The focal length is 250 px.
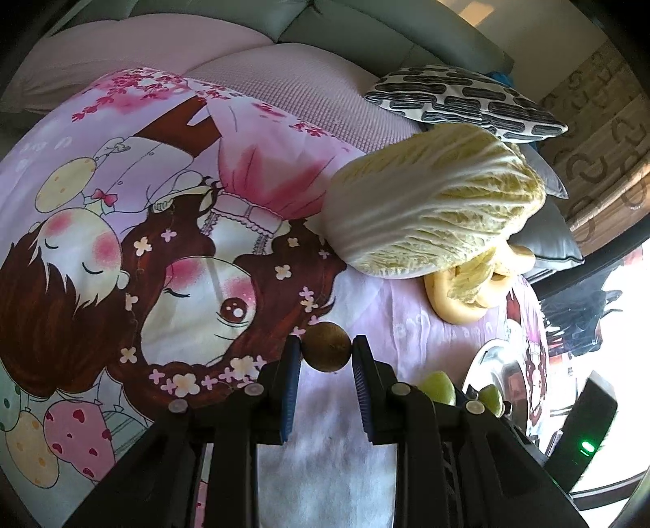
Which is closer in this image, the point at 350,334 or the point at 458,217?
the point at 458,217

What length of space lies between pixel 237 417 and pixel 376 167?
163 mm

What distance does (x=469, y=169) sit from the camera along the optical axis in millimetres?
111

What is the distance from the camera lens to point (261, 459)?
133mm

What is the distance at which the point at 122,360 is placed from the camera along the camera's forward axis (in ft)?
0.380

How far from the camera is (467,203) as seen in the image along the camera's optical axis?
12.1 centimetres

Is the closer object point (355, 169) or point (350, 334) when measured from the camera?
point (355, 169)

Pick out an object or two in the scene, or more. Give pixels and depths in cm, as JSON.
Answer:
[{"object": "soft printed cloth", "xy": [162, 202], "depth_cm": 15.7}, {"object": "small round brown fruit", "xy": [326, 351], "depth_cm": 11.4}, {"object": "napa cabbage", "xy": [439, 202], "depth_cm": 13.0}]

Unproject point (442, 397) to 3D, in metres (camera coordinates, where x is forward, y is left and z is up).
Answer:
(0.164, -0.093, -0.093)

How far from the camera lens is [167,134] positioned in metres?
0.182

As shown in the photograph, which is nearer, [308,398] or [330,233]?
[308,398]

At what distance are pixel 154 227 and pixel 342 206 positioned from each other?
0.465 ft

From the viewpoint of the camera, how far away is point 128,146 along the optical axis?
0.154m

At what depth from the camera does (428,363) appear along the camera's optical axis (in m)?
0.229

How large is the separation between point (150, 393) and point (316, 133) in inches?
13.23

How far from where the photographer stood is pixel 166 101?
0.196m

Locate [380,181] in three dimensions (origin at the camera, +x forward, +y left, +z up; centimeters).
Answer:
(15.1, -3.7, 6.4)

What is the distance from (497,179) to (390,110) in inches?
16.25
